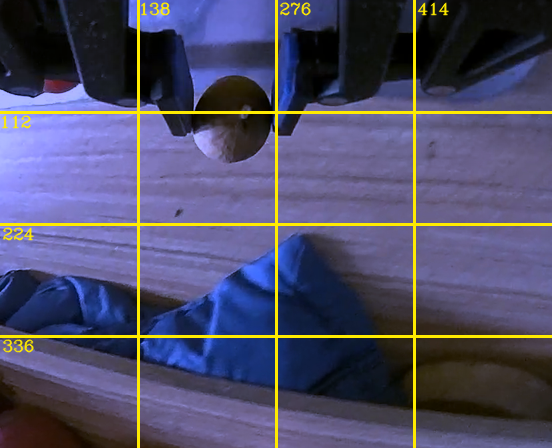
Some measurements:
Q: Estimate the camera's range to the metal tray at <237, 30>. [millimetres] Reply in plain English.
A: Close to 198 millimeters.
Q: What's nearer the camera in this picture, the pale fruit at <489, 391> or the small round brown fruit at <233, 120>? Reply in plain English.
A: The small round brown fruit is closer to the camera.
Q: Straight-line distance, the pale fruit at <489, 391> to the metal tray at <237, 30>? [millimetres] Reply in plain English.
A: Estimated: 201 millimeters.
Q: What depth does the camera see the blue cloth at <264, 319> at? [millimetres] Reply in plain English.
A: Maybe 218 millimeters.
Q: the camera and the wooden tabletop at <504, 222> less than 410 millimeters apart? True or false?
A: true
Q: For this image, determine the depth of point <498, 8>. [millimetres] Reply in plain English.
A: About 65 millimeters from the camera.
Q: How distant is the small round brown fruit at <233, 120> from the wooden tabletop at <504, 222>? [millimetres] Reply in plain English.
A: Approximately 134 millimeters.
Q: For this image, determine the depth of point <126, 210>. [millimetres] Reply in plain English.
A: Point <126, 210> sits about 253 millimeters away.
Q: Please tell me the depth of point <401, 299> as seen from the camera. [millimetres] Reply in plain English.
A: The camera is 232 millimeters from point <401, 299>.
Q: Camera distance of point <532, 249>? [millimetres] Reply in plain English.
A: It's roughly 204 millimeters from the lens.
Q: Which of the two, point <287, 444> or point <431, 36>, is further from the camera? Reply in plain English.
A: Point <287, 444> is further away.
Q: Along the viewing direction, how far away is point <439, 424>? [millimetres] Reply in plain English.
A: 180 millimeters from the camera.
